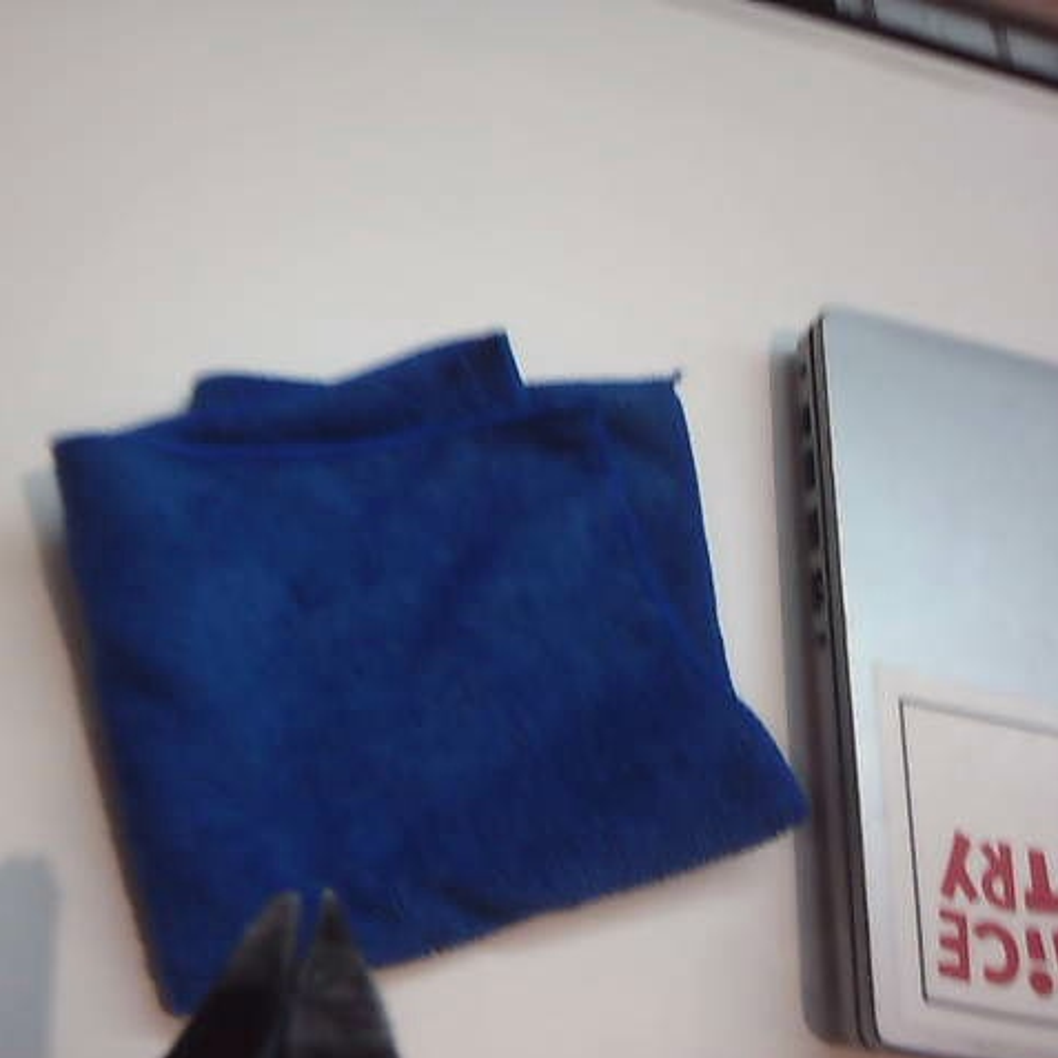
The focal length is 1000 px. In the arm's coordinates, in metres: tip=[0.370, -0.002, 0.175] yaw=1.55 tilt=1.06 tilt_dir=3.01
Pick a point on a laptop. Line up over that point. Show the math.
Laptop: at (945, 449)
Where the gripper would land: (215, 1055)
Gap right in the image ≈ 0.209 m
Gap up in the image ≈ 0.178 m
Image right, in the arm's axes = (cos(yaw), sin(yaw)) = (cos(1.55), sin(1.55)) = (0.021, 1.000)
Image up, in the arm's axes = (-sin(yaw), cos(yaw)) = (-1.000, 0.021)
Move = gap right × image right + gap up × image up = 0.209 × (0.021, 1.000) + 0.178 × (-1.000, 0.021) = (-0.174, 0.213) m
New position = tip + move = (0.370, -0.002) + (-0.174, 0.213) = (0.196, 0.211) m
Length of the move = √((-0.174)² + 0.213²) = 0.275 m
Lined up already (within 0.02 m)? 0.275 ≥ 0.02, so no
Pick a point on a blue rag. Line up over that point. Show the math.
Blue rag: at (398, 599)
Where the gripper would land: (215, 1055)
Gap right in the image ≈ 0.034 m
Gap up in the image ≈ 0.106 m
Image right, in the arm's axes = (cos(yaw), sin(yaw)) = (cos(1.55), sin(1.55)) = (0.021, 1.000)
Image up, in the arm's axes = (-sin(yaw), cos(yaw)) = (-1.000, 0.021)
Move = gap right × image right + gap up × image up = 0.034 × (0.021, 1.000) + 0.106 × (-1.000, 0.021) = (-0.105, 0.036) m
New position = tip + move = (0.370, -0.002) + (-0.105, 0.036) = (0.265, 0.034) m
Length of the move = √((-0.105)² + 0.036²) = 0.111 m
Lined up already (within 0.02 m)? 0.111 ≥ 0.02, so no
